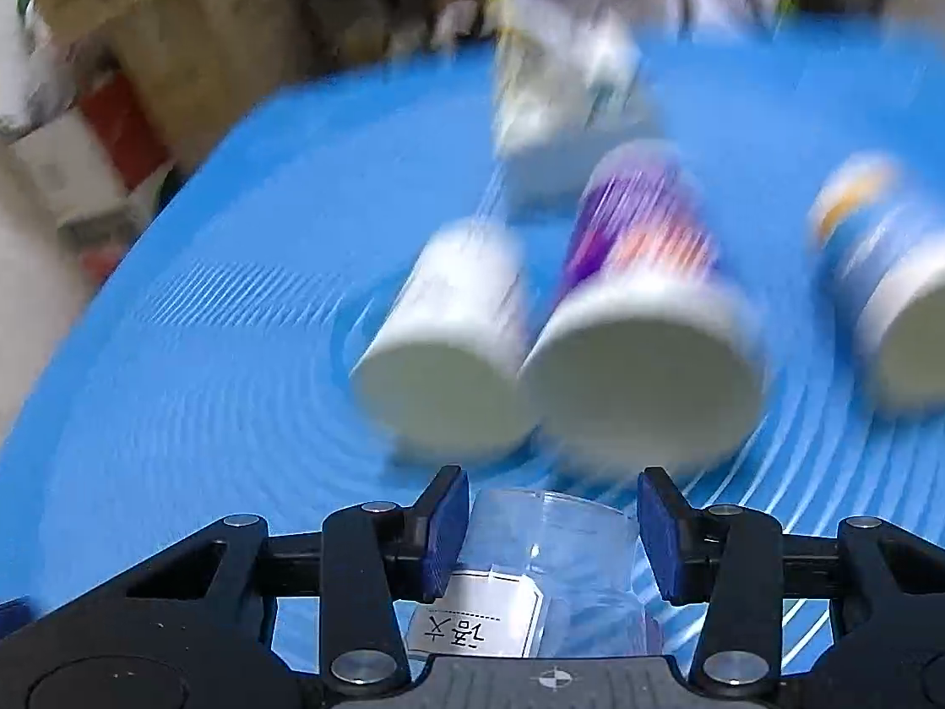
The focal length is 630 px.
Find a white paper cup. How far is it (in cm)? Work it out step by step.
Position in the image: (437, 376)
Opposite edges: (368, 347), (526, 335)
Size in the image = √((526 − 368)² + (347 − 335)²) = 158 px
Physical size ≈ 5.5 cm
Depth = focal length × physical size / size in the image = 630 × 5.5 / 158 = 21.9 cm
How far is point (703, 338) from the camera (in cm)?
17.5
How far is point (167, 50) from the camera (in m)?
0.697
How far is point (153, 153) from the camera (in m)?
0.870
